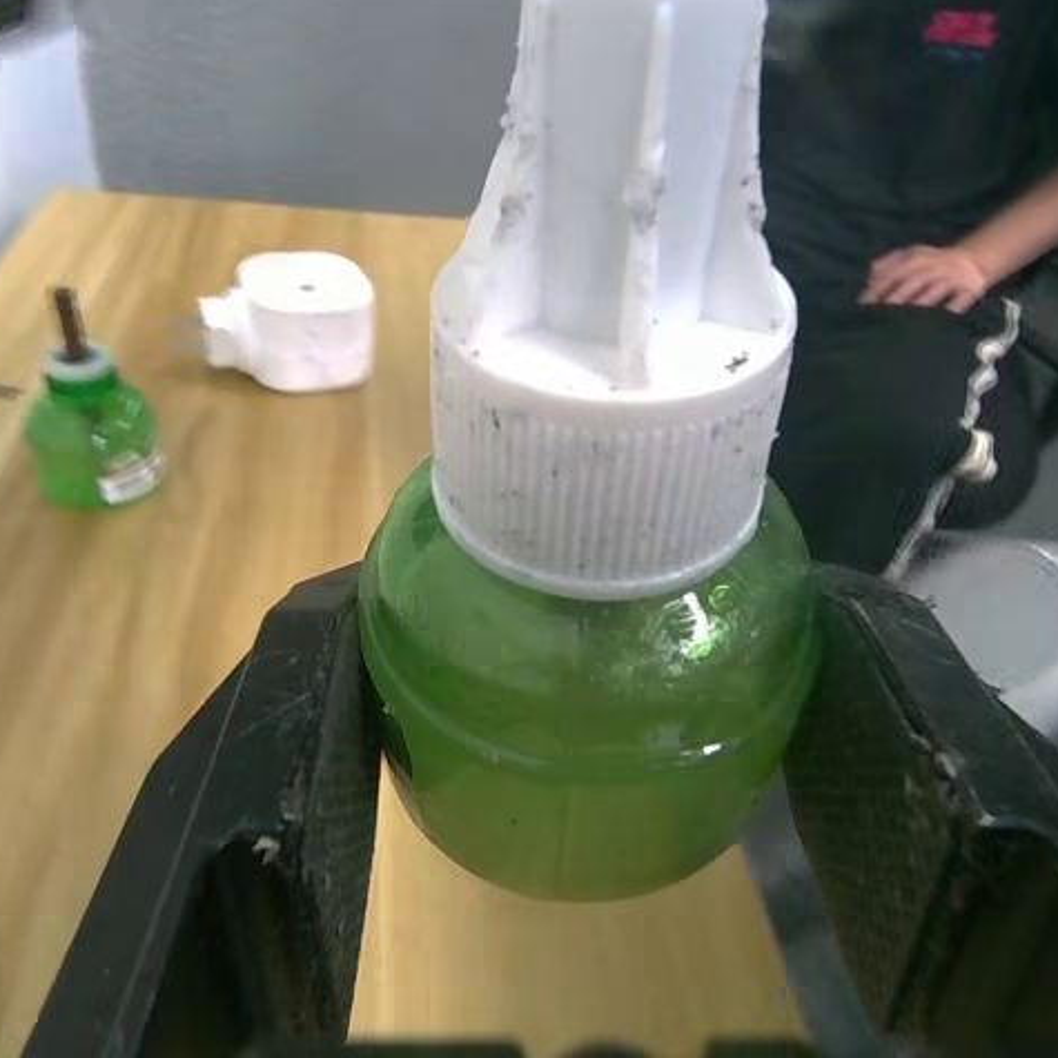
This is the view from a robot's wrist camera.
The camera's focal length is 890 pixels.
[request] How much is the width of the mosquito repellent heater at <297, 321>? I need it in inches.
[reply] 3.0 inches
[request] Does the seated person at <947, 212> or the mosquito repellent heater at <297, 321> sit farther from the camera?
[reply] the seated person
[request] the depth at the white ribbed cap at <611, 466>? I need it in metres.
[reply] 0.057 metres
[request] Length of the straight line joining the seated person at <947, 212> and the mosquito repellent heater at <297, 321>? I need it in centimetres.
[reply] 77.9 centimetres
